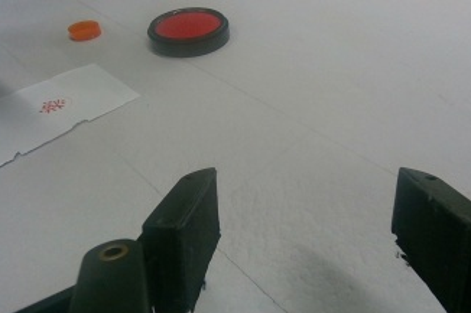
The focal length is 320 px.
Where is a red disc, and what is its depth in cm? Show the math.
Position in the image: (188, 25)
Endpoints: (158, 25), (220, 25)
Apparent span = 220 − 158 = 62 px
Actual span ≈ 5.5 cm
Depth = focal length × actual span ÷ apparent span = 320 × 5.5 ÷ 62 = 28.4 cm
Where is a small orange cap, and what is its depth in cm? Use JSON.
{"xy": [84, 31], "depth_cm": 27.9}
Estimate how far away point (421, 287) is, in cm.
12.8
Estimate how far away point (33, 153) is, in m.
0.184
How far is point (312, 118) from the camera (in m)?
0.201
